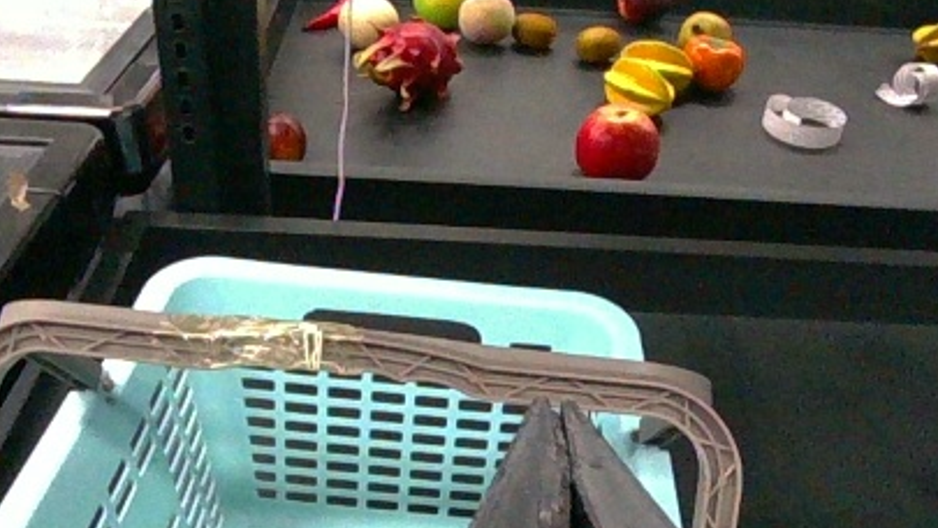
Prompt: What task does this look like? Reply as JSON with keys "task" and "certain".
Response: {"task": "possibly picking items off the shelf and putting them in the basket, or moving the basket", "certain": false}

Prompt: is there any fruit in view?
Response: Yes, there is.

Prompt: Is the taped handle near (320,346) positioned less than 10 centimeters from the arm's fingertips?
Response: No

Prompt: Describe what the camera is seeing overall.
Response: A light blue plastic basket with a brown handle sits in front of a black shelf. The shelf holds assorted fruit, including a dragon fruit, a red apple and cut star fruit, plus a couple of white rolled strips. Dark gripper tips show at the bottom of the frame.

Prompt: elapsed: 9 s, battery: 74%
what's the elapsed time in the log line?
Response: 9 s

